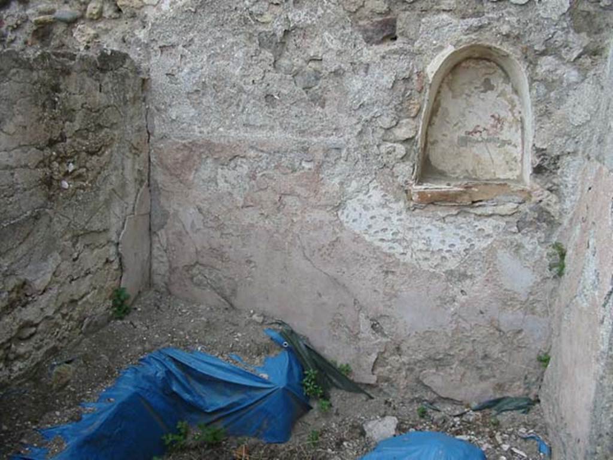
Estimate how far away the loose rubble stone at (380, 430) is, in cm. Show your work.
Endpoints: (365, 433), (398, 422)
Physical size: about 16.0 cm
Size in pixels = sqrt((398 - 365)^2 + (433 - 422)^2) = 35 px
Focal length: about 610 px
Depth = focal length * physical size / size in pixels = 610 * 16.0 / 35 = 278.9 cm
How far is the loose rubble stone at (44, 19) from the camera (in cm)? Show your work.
Endpoints: (32, 22), (56, 17)
Physical size: about 12.1 cm
Size in pixels = sqrt((56 - 32)^2 + (22 - 17)^2) = 25 px
Depth = focal length * physical size / size in pixels = 610 * 12.1 / 25 = 295.2 cm
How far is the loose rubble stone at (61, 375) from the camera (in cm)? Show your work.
Endpoints: (62, 363), (62, 387)
Physical size: about 9.8 cm
Size in pixels = 387 - 363 = 24 px
Depth = focal length * physical size / size in pixels = 610 * 9.8 / 24 = 249.1 cm
